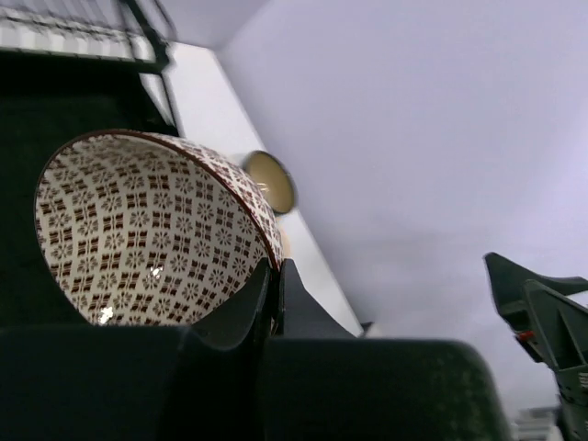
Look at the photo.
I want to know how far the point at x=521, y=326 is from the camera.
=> 39 centimetres
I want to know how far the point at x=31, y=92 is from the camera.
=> 38 centimetres
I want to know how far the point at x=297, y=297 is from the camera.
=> 10 centimetres
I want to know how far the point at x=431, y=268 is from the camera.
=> 73 centimetres
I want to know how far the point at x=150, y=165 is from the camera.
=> 16 centimetres
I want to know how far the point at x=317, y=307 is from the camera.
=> 9 centimetres
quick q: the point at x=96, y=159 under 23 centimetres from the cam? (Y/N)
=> Y
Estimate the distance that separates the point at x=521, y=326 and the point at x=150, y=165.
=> 41 centimetres
